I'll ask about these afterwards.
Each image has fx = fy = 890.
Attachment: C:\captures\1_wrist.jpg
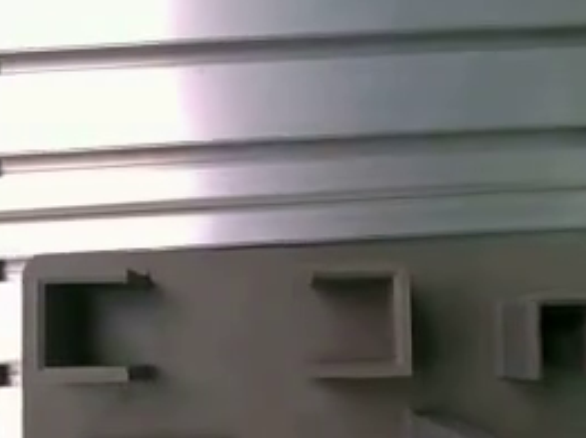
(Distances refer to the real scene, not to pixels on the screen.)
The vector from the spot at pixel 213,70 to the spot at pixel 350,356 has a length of five inches.
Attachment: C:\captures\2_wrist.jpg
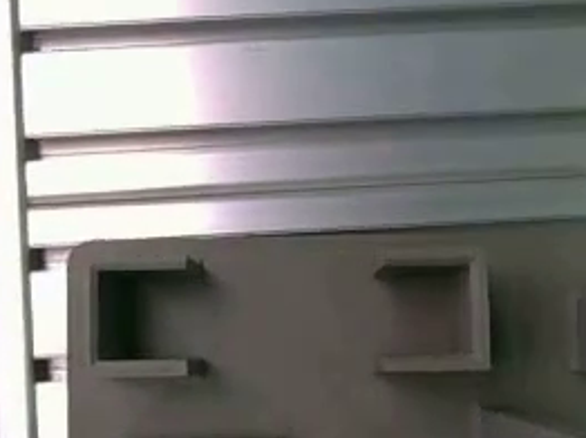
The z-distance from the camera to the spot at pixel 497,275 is twelve inches.
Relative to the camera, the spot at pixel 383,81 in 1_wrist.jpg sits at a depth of fourteen inches.
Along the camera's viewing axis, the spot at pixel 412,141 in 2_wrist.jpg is thirteen inches out.
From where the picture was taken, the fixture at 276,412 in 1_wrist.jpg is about thirteen inches away.
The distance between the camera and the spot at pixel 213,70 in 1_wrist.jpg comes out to fourteen inches.
